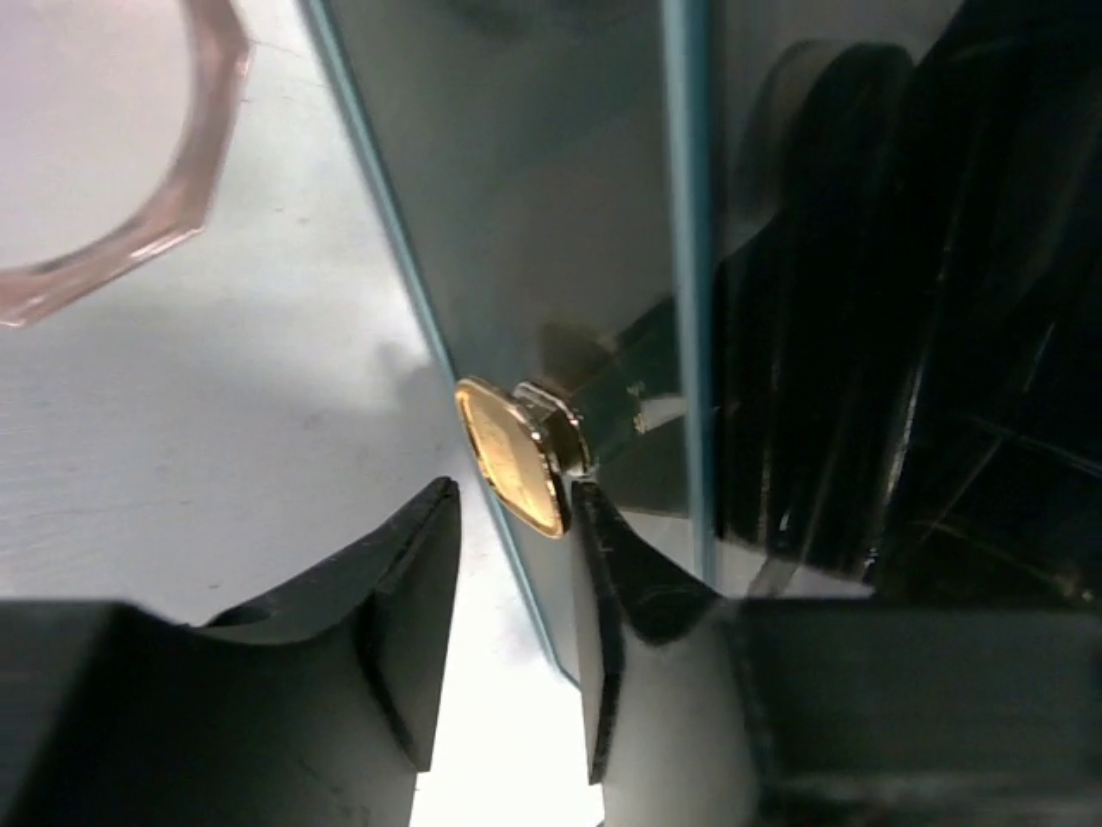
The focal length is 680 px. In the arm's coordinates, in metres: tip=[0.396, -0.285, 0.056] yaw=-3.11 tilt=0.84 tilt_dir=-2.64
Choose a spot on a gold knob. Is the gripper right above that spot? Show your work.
Gold knob: pixel (510, 457)
Spot straight below the gripper: (513, 495)
Gap right in the picture ~ -0.002 m
Gap up in the picture ~ 0.012 m
Picture right, in the arm's axes = (cos(yaw), sin(yaw)) = (cos(-3.11), sin(-3.11)) = (-1.000, -0.032)
Picture up, in the arm's axes = (-sin(yaw), cos(yaw)) = (0.032, -1.000)
Move = gap right * picture right + gap up * picture up = -0.002 * (-1.000, -0.032) + 0.012 * (0.032, -1.000) = (0.002, -0.012) m
New position = tip + move = (0.396, -0.285) + (0.002, -0.012) = (0.398, -0.297) m
Distance to move = sqrt(0.002**2 + (-0.012)**2) = 0.012 m
Lined up (within 0.02 m)? 0.012 < 0.02, so yes
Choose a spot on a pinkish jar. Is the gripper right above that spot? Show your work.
Pinkish jar: pixel (78, 155)
Spot straight below the gripper: (513, 495)
Gap right in the picture ~ -0.054 m
Gap up in the picture ~ 0.074 m
Picture right, in the arm's axes = (cos(yaw), sin(yaw)) = (cos(-3.11), sin(-3.11)) = (-1.000, -0.032)
Picture up, in the arm's axes = (-sin(yaw), cos(yaw)) = (0.032, -1.000)
Move = gap right * picture right + gap up * picture up = -0.054 * (-1.000, -0.032) + 0.074 * (0.032, -1.000) = (0.056, -0.072) m
New position = tip + move = (0.396, -0.285) + (0.056, -0.072) = (0.452, -0.357) m
Distance to move = sqrt(0.056**2 + (-0.072)**2) = 0.091 m
Lined up (within 0.02 m)? 0.091 >= 0.02, so no
